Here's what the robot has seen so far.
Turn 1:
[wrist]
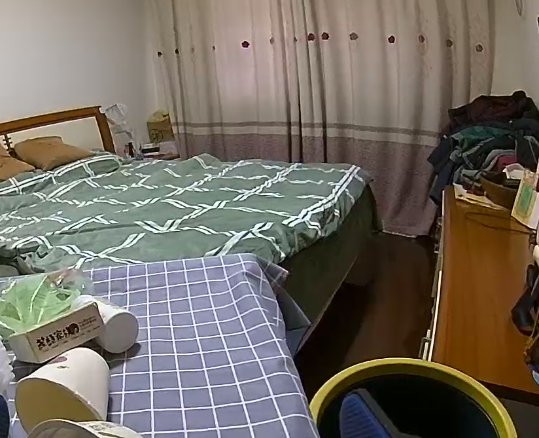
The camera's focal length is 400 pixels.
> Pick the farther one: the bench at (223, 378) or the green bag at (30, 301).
The green bag
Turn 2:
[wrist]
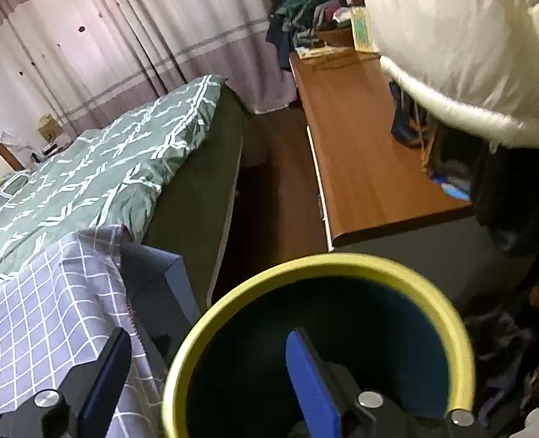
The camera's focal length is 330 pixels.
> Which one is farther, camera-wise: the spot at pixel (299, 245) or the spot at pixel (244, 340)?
The spot at pixel (299, 245)
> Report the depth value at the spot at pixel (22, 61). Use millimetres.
About 2340 mm
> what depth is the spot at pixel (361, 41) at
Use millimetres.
About 1278 mm
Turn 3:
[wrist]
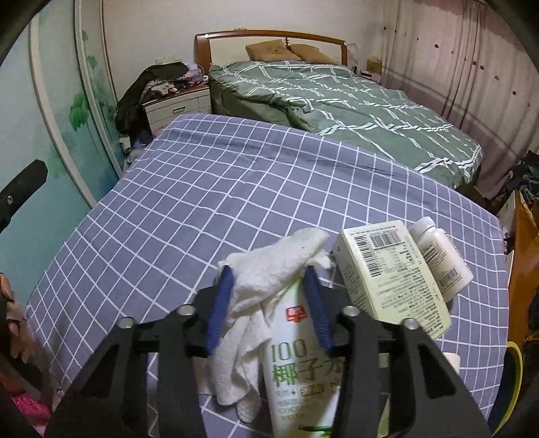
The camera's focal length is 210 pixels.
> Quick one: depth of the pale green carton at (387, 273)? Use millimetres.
About 137 mm
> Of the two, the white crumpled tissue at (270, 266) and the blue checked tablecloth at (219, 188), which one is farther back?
The blue checked tablecloth
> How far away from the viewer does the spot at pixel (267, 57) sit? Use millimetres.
About 1524 mm
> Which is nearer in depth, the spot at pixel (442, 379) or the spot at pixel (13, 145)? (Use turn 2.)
The spot at pixel (442, 379)
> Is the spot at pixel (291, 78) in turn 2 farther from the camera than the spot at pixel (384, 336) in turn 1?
Yes
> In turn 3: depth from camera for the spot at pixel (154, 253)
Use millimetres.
About 180 mm
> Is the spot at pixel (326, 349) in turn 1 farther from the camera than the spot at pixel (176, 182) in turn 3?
Yes
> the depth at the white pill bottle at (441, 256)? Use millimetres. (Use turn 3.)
About 133 mm
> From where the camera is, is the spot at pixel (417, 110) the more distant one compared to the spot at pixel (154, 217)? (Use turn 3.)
Yes
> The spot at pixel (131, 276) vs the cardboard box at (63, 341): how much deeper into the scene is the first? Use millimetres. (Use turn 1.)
About 214 mm
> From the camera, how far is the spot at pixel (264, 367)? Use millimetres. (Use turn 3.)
About 88 mm
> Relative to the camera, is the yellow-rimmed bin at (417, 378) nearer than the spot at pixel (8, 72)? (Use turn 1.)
Yes
